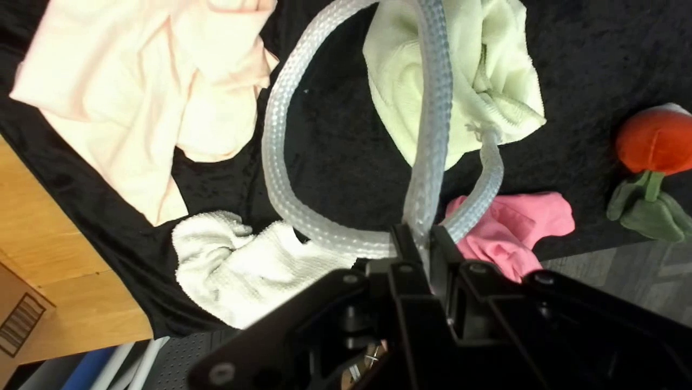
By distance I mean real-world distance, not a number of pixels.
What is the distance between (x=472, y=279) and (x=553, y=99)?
1.263ft

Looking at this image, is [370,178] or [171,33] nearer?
[171,33]

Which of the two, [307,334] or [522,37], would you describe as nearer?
[307,334]

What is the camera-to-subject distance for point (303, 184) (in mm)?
471

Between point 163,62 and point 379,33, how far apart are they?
192 millimetres

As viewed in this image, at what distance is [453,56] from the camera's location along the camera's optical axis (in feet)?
1.133

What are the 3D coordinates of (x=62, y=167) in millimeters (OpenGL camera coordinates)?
(-316, 34, -439)

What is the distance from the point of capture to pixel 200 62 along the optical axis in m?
0.350

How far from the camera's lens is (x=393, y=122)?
0.417 meters

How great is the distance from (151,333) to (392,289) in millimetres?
610

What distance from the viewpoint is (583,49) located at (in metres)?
0.404

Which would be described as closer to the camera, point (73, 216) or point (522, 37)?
point (522, 37)

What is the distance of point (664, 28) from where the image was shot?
39.7cm

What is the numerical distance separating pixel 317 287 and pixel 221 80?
0.990 ft

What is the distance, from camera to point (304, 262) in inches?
19.96

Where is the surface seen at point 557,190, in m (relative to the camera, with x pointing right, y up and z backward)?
(0.265, 0.009, -0.503)

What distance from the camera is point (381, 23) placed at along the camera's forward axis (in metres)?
0.355

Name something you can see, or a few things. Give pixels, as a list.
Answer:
- white braided rope (275, 130)
